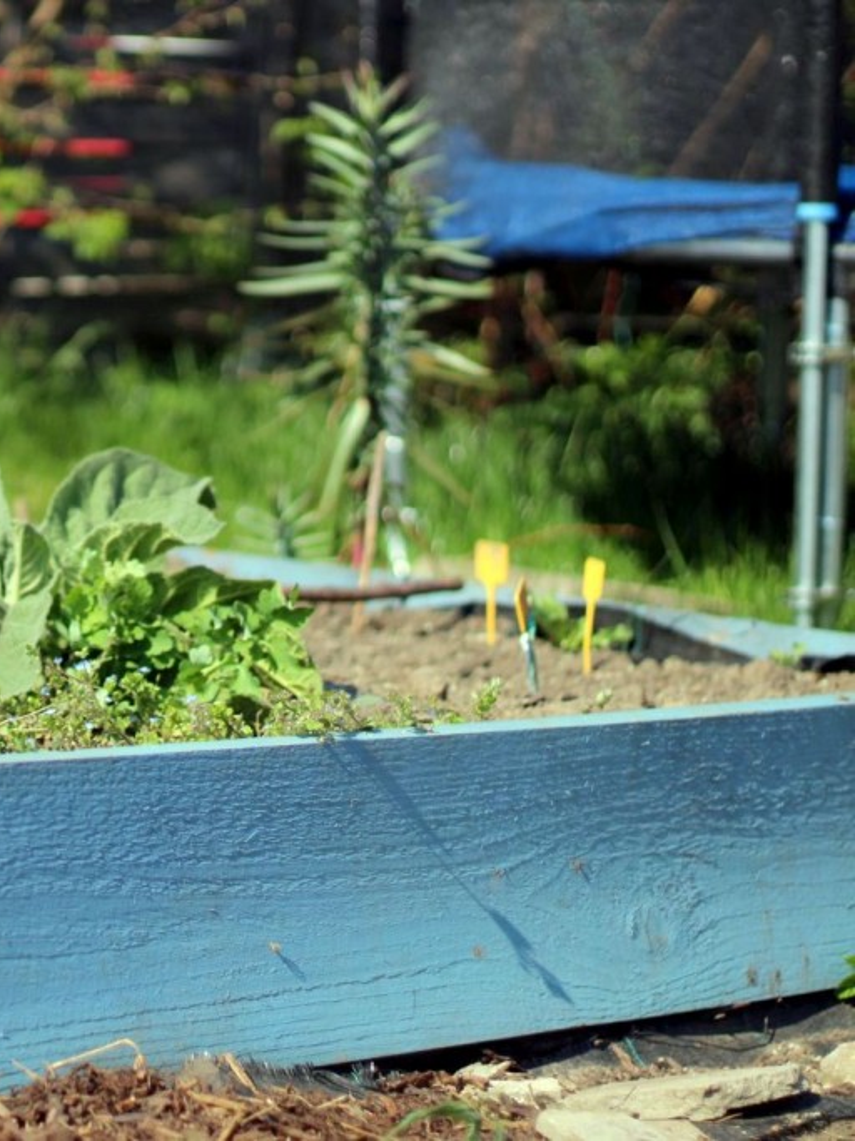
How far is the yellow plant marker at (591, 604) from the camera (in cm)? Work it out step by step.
Opposite edges: (595, 557), (584, 675)
Actual size across the line of sight ≈ 16.3 cm
Size in the image = √((595 - 584)² + (675 - 557)²) = 119 px
Focal length ≈ 4030 px
Distance from the camera = focal length × actual size / size in the image = 4030 × 16.3 / 119 = 552.0 cm
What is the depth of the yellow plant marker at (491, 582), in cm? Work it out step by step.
Opposite edges: (491, 540), (491, 644)
Actual size across the line of sight ≈ 14.9 cm
Size in the image = 644 - 540 = 104 px
Distance from the camera = focal length × actual size / size in the image = 4030 × 14.9 / 104 = 577.4 cm
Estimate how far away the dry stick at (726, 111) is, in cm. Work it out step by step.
Opposite edges: (772, 37), (678, 175)
Actual size across the line of sight ≈ 32.7 cm
Size in the image = √((772 - 678)² + (175 - 37)²) = 167 px
Distance from the camera = focal length × actual size / size in the image = 4030 × 32.7 / 167 = 789.1 cm
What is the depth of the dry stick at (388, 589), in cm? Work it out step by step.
Opposite edges: (294, 597), (464, 586)
Actual size across the line of sight ≈ 26.4 cm
Size in the image = √((464 - 294)² + (597 - 586)²) = 170 px
Distance from the camera = focal length × actual size / size in the image = 4030 × 26.4 / 170 = 625.8 cm
